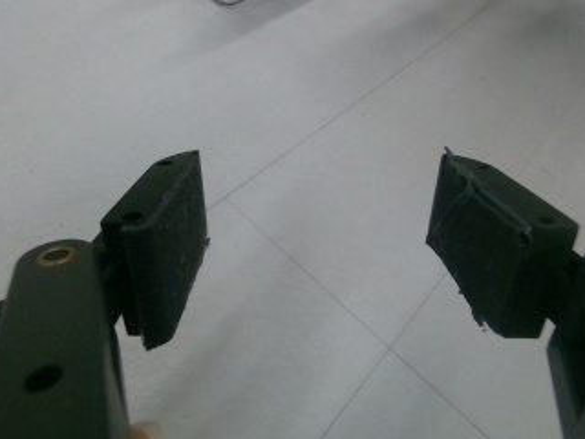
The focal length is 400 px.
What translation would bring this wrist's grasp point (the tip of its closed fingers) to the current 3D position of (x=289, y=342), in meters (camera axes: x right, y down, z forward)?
(-0.006, 0.050, 0.039)

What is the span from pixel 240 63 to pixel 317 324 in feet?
0.50

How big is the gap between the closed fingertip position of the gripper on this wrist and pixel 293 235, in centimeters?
6.5

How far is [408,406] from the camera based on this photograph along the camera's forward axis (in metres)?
0.14

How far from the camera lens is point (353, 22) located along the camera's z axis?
0.867ft

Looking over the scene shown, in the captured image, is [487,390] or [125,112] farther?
[125,112]

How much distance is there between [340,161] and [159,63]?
4.44 inches

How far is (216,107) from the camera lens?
204 millimetres

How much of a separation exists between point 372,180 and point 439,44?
13.7 cm

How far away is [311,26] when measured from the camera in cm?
25.4

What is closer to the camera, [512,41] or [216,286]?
[216,286]

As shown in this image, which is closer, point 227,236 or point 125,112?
point 227,236

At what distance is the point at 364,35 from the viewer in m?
0.26

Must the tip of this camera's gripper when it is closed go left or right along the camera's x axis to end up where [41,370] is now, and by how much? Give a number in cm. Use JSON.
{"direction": "left", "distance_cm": 4.0}

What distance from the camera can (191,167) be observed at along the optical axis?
0.10m

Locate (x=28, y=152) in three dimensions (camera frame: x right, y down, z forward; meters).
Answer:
(-0.115, -0.029, 0.171)

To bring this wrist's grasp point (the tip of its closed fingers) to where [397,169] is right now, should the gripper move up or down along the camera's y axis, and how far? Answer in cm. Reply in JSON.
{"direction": "up", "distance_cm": 2.1}

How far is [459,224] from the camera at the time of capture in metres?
0.10

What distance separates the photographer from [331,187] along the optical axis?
0.19 m

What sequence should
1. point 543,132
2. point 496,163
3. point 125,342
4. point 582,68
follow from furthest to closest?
point 582,68 > point 543,132 > point 496,163 > point 125,342

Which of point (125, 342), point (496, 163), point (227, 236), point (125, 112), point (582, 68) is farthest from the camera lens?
point (582, 68)

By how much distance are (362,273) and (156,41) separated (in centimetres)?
17.3

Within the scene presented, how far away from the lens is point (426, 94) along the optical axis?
0.775ft

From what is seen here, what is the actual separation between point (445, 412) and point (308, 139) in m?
0.13

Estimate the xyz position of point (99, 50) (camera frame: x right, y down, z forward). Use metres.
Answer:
(-0.104, -0.091, 0.212)

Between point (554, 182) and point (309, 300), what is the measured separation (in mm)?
157

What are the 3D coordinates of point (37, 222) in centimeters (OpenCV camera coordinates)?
(-10.1, 0.1, 15.5)
